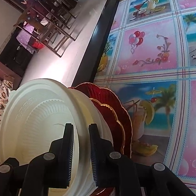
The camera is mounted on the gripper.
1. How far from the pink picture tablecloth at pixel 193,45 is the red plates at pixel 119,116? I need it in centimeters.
17.0 centimeters
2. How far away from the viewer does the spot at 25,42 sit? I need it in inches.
129.7 inches
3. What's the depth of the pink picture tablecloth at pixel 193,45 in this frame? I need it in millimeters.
194 millimeters
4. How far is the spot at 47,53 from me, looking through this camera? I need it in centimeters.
297.9 centimeters
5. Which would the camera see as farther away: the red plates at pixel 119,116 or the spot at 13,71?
The spot at 13,71
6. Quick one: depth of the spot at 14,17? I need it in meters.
3.853 meters
